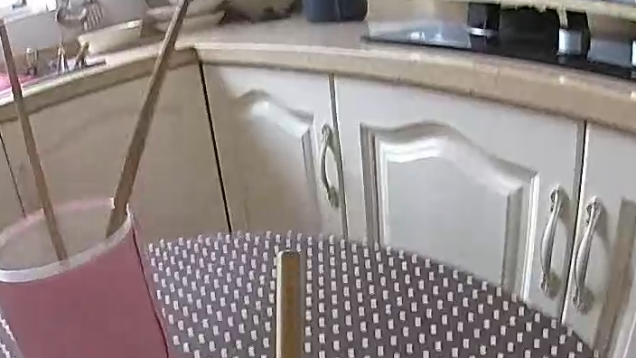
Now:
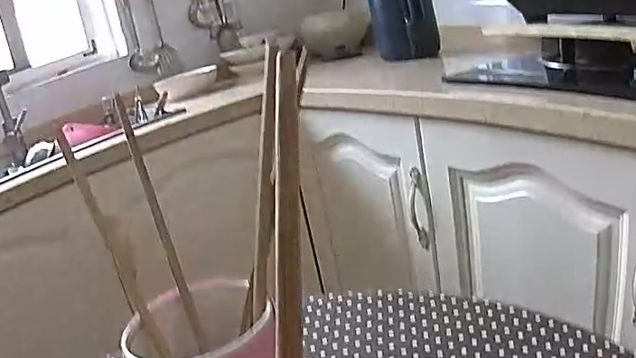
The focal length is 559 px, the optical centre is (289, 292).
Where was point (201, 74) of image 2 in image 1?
[127, 29]
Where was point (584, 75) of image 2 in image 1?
[508, 43]
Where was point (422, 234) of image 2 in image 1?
[331, 193]
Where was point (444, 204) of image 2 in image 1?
[354, 163]
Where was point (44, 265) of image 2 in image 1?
out of view
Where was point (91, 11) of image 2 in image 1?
out of view
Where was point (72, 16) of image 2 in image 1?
out of view
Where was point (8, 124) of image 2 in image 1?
out of view
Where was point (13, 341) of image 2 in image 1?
out of view
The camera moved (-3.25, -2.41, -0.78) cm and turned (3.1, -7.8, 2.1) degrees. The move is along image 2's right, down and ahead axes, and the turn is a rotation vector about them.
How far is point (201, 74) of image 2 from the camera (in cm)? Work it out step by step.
Match in image 1: (127, 29)
Lens distortion: too large to triangulate
Estimated depth ≈ 133.0 cm
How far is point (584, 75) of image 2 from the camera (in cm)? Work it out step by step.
Match in image 1: (508, 43)
Lens distortion: too large to triangulate
Estimated depth ≈ 68.9 cm
